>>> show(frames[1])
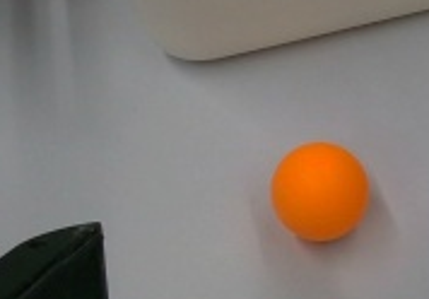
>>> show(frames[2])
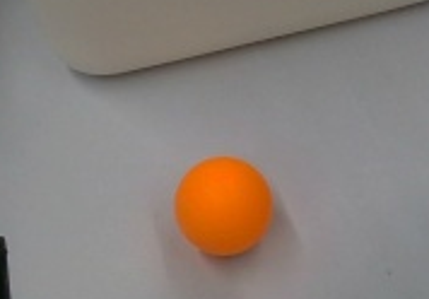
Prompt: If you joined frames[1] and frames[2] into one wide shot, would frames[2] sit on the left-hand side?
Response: no

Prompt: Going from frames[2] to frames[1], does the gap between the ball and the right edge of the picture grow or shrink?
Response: shrink

